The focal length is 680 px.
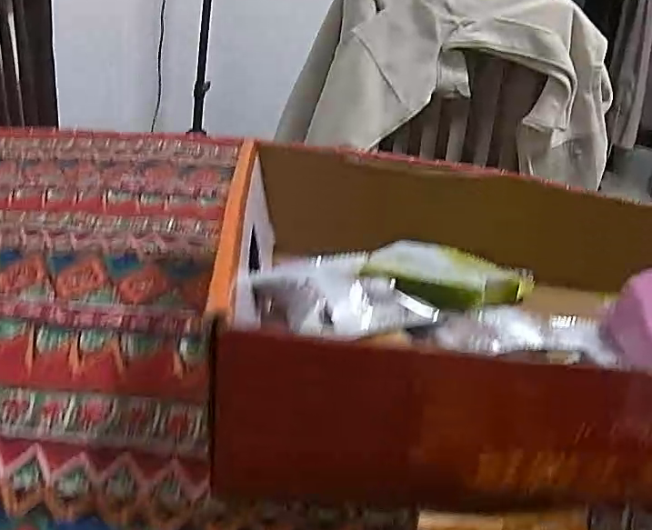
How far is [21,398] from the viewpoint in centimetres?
25.9

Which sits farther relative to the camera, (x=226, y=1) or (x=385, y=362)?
(x=226, y=1)

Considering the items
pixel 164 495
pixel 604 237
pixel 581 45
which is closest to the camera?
pixel 164 495

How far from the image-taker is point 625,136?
3094mm

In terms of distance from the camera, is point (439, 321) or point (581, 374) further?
point (439, 321)

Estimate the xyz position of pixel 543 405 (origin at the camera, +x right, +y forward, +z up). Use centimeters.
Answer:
(6.9, 20.5, -4.3)

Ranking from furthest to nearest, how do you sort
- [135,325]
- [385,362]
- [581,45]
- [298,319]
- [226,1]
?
[226,1], [581,45], [135,325], [298,319], [385,362]

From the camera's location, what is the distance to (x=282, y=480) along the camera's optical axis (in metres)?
0.22

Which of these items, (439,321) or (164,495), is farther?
(439,321)

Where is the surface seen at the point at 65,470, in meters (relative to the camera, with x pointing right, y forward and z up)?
(-0.094, 0.224, -0.071)

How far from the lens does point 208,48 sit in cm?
178.1

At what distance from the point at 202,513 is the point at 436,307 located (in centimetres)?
12.6

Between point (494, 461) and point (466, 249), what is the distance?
0.760ft

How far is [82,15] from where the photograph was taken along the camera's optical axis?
128.4 cm

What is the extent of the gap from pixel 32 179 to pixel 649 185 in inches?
145.71

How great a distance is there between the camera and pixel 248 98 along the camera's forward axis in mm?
1861

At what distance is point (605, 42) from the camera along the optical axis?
3.851 ft

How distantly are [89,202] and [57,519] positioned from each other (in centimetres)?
32.1

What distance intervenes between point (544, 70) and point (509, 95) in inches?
3.34

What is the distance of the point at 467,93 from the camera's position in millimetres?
1204

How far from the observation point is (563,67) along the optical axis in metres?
1.15

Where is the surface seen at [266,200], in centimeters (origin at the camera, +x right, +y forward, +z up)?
(-3.5, 41.2, 4.0)

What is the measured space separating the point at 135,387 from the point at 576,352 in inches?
7.20
